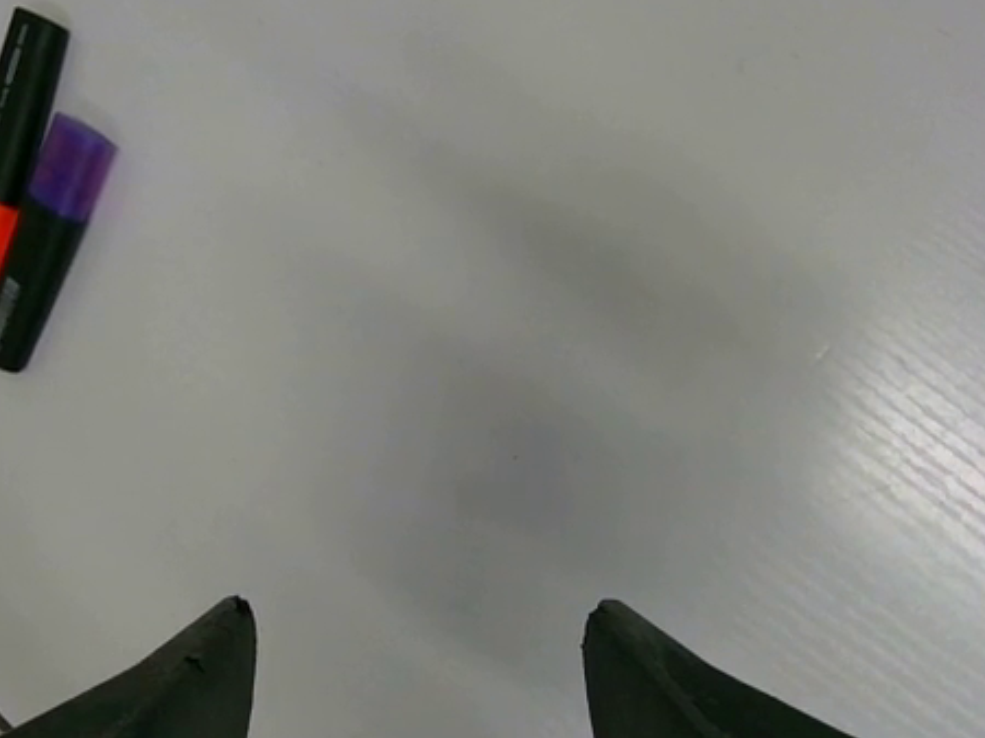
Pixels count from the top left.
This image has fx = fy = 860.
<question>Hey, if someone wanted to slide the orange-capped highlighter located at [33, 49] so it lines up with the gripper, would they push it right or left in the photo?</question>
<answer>right</answer>
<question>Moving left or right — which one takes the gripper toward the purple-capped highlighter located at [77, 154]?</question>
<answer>left</answer>
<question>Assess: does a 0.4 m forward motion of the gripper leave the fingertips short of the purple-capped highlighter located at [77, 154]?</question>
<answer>no</answer>
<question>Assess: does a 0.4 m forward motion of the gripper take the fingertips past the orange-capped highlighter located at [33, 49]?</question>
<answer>yes</answer>
